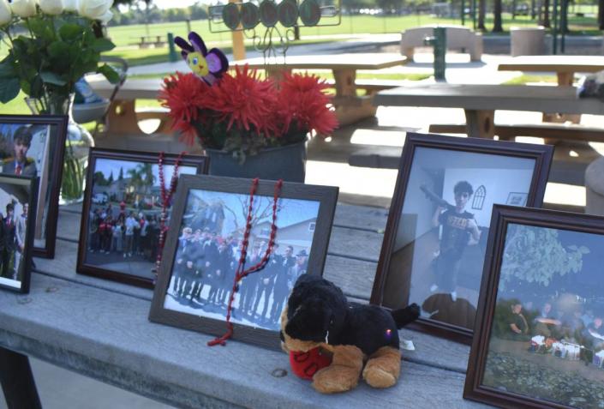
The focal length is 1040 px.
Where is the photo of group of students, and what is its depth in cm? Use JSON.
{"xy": [224, 253], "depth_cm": 159.9}
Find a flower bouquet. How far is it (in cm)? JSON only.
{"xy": [248, 111], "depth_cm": 180.8}
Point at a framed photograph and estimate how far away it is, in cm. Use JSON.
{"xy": [450, 224], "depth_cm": 152.8}
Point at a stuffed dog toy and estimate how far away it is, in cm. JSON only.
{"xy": [343, 336], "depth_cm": 139.7}
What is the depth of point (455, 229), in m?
1.52
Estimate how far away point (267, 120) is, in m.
1.84
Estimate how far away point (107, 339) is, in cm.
156.4
